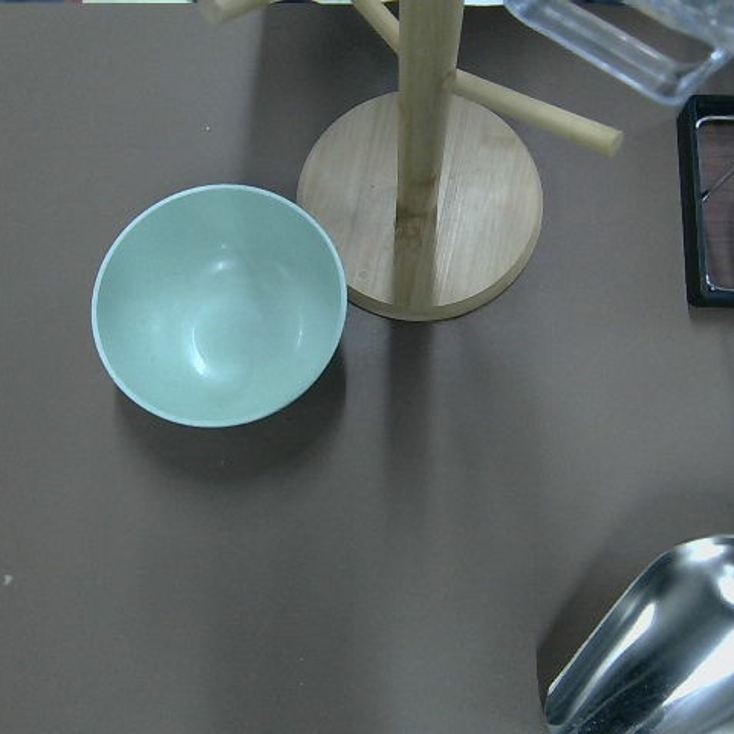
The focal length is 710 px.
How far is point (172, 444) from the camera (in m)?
0.415
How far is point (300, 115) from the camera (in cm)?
46.7
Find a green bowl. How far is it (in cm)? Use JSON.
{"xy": [220, 303], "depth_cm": 42.5}
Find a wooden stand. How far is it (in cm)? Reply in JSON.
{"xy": [424, 199], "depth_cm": 40.7}
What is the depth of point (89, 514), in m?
0.406
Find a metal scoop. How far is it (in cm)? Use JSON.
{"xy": [701, 641], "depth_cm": 36.0}
